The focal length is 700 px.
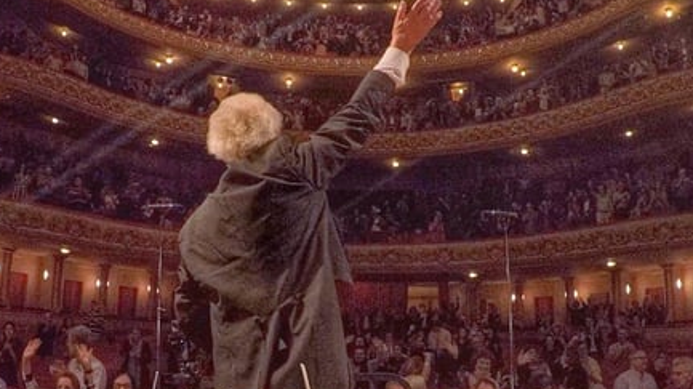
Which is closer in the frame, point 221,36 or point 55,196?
point 55,196

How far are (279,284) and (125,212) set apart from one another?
2179 cm

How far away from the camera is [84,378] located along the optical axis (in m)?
6.46

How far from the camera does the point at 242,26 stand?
27.0 metres

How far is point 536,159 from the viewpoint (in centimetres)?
2627

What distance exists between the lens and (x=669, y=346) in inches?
759

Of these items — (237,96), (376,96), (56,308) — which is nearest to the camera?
(376,96)

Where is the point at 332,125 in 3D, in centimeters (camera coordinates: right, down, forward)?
(-5, -22, 223)

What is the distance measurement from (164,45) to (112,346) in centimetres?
1052

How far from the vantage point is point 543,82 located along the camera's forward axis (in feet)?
85.1

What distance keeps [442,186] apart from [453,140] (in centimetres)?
323

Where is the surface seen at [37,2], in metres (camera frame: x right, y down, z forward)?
(-9.92, -6.17, 22.09)

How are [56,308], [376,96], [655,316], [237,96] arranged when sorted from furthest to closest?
[56,308], [655,316], [237,96], [376,96]

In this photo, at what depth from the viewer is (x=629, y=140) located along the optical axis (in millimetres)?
24054

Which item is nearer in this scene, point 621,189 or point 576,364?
point 576,364

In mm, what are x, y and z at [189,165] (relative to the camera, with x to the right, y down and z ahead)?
(-6171, -1134, 27200)

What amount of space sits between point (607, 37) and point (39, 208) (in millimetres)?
19175

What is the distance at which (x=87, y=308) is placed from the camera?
2421 centimetres

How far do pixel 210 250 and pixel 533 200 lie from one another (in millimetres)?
23171

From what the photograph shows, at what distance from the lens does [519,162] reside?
26604mm

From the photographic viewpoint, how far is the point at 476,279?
1025 inches

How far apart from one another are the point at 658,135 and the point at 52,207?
19790 mm

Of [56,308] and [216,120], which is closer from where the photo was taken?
[216,120]
